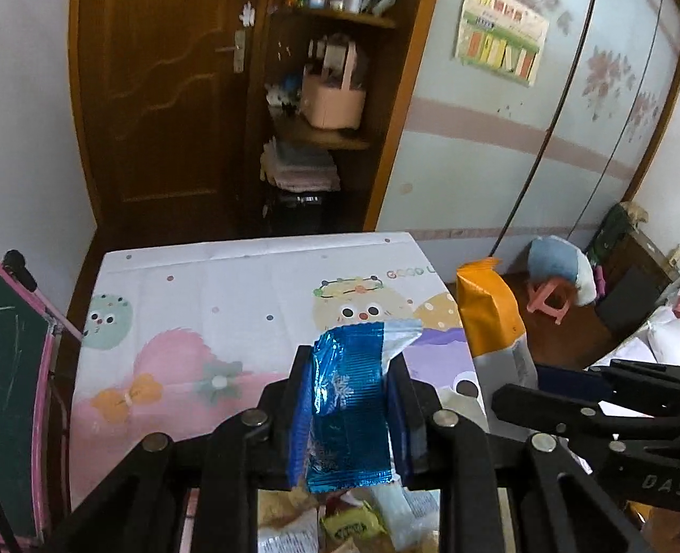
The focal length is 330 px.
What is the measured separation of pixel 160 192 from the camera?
1427 millimetres

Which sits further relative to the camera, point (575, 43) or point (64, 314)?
point (64, 314)

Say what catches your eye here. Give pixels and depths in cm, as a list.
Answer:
- table (238, 279): 62.6 cm
- blue foil snack packet (348, 408): 10.7 cm

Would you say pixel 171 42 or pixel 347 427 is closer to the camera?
pixel 347 427

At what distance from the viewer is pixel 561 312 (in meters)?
1.611

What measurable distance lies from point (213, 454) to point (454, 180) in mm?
1195

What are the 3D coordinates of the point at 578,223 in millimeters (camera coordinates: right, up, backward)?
(1455, 321, -1589)

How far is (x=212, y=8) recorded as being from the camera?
90.0 centimetres

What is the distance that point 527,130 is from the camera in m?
1.011

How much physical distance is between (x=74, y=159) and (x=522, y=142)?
190.9 cm

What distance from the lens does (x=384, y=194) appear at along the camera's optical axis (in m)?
1.060

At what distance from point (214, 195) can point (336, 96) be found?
89.7 centimetres

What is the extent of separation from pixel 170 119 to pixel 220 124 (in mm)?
239

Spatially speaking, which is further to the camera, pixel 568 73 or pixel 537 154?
pixel 537 154

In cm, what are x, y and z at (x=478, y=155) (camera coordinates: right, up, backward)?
(50.0, 43.6, -104.6)

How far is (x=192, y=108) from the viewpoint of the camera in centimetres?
119.6

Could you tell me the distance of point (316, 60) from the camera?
1066mm

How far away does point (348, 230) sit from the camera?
1260 mm
